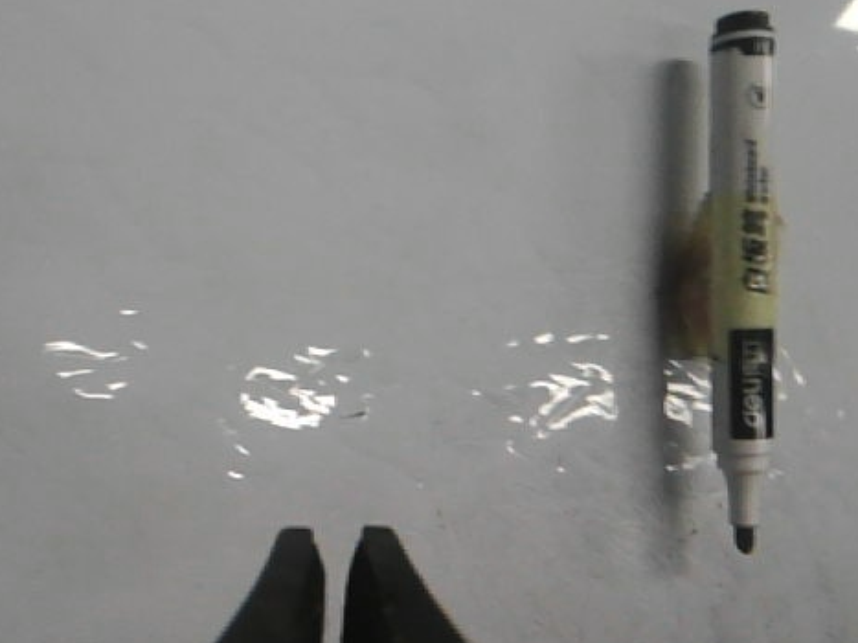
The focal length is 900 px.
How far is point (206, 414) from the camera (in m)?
0.209
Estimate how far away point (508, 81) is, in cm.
23.2
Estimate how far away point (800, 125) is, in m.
0.261
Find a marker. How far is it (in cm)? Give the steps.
Pixel: (741, 180)
Edge pixels: (744, 11), (744, 552)
Span in the image = 552 - 11 = 541 px
Actual span ≈ 13.7 cm
Depth = focal length × actual span / span in the image = 900 × 13.7 / 541 = 22.8 cm
